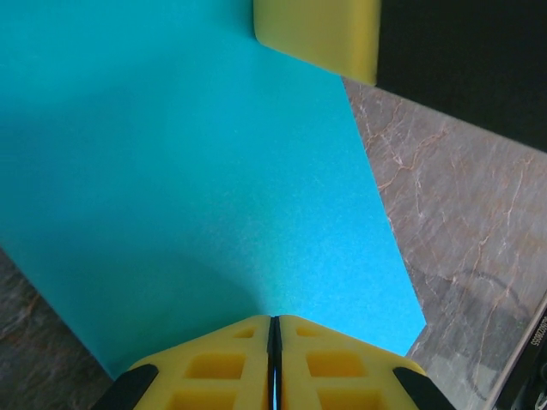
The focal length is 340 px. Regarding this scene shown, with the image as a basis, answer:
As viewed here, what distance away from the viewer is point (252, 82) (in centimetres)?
8.2

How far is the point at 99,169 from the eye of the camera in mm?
63

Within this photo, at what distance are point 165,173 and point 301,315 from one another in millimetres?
62

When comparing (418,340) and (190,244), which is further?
(418,340)

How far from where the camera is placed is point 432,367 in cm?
18.1

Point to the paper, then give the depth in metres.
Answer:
(197,189), 0.077 metres

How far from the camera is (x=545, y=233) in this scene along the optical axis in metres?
0.30

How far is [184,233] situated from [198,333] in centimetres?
2.6

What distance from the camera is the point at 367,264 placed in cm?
12.3

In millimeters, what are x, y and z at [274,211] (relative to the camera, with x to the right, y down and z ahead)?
(0, 2, 92)

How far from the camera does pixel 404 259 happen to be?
143mm

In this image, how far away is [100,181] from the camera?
0.209ft

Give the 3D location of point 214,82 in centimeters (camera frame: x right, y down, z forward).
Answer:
(-1.3, -2.7, 7.6)

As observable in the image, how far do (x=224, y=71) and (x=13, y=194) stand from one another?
0.158ft

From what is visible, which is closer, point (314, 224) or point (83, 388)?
point (83, 388)

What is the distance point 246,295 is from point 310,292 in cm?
2.5

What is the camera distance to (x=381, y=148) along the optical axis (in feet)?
0.40

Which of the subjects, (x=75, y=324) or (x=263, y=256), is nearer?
(x=75, y=324)
